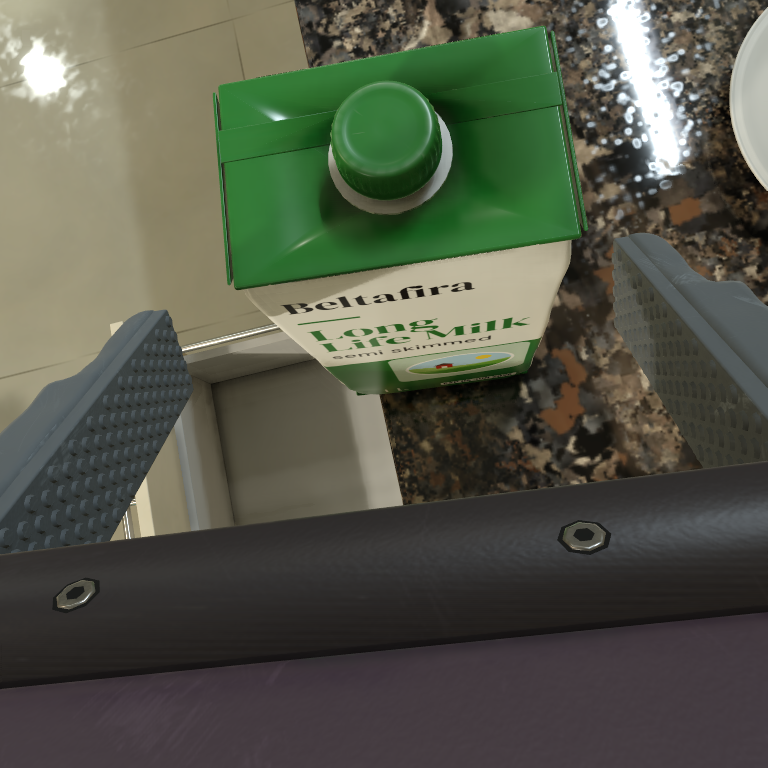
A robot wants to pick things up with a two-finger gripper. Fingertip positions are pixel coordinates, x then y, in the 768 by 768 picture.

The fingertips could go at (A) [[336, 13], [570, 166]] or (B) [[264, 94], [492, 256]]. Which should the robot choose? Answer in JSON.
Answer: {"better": "B", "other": "slips"}

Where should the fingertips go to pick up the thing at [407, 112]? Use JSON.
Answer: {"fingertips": [[294, 181], [485, 126]]}

